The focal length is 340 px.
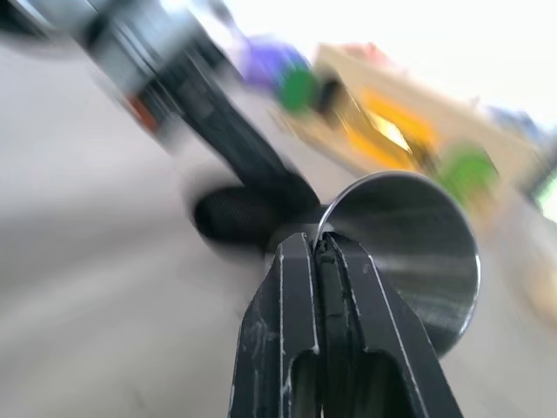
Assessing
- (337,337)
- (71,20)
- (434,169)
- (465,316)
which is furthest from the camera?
(434,169)

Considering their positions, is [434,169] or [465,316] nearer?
[465,316]

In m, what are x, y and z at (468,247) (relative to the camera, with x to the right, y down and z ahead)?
(0.070, 0.014, 0.121)

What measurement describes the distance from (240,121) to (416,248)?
10.7cm

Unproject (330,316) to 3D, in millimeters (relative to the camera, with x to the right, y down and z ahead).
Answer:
(11, 20, 65)

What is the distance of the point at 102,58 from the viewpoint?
0.17 m

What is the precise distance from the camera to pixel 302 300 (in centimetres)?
6.4

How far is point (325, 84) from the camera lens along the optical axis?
1.425 feet

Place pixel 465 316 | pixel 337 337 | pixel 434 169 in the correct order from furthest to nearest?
1. pixel 434 169
2. pixel 465 316
3. pixel 337 337

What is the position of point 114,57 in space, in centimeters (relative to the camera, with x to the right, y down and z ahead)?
(-7.7, -7.3, 16.2)

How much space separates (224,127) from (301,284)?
0.417 ft

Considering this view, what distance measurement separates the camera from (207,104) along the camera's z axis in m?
0.17

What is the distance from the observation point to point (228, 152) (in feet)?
0.59

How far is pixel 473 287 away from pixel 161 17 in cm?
17.7

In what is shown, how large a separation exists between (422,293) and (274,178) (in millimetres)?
93

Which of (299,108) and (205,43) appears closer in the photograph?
(205,43)

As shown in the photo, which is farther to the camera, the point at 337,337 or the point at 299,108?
the point at 299,108

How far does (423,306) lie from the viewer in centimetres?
12.8

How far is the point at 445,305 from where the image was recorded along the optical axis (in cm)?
12.4

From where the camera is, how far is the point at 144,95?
0.17 meters

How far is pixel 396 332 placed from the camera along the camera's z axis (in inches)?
2.34

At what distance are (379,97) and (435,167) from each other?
104 mm

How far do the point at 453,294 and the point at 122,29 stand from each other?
0.596ft
